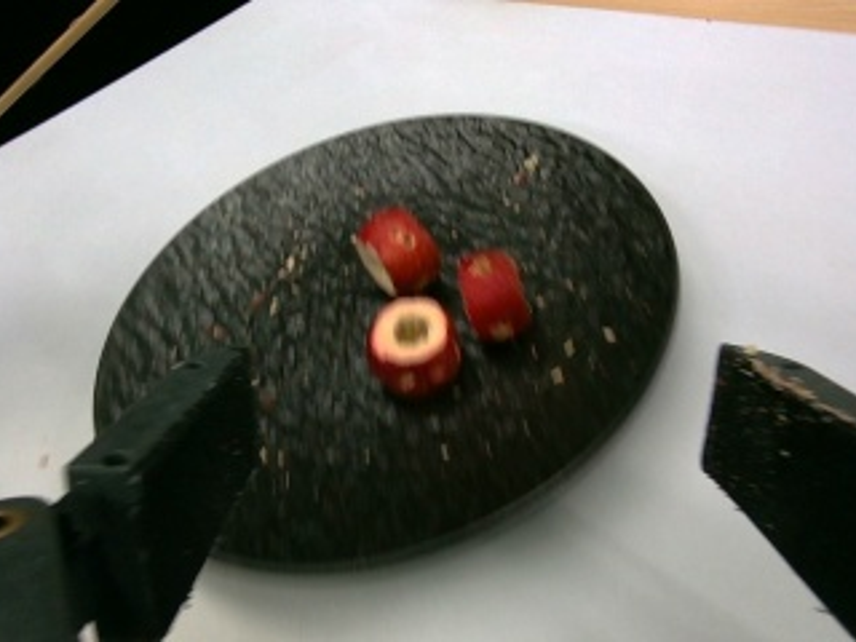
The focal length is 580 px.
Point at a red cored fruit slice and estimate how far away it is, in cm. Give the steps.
Location: (413, 335)
Opposite edges: (414, 298), (414, 397)
Size in pixels = 397 - 298 = 99 px
Physical size ≈ 3.2 cm
Depth = focal length × physical size / size in pixels = 580 × 3.2 / 99 = 18.7 cm
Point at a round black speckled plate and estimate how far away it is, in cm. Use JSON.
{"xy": [386, 474], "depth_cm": 16.7}
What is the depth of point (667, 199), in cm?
23.3
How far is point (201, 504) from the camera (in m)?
0.076
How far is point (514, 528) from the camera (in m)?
0.163
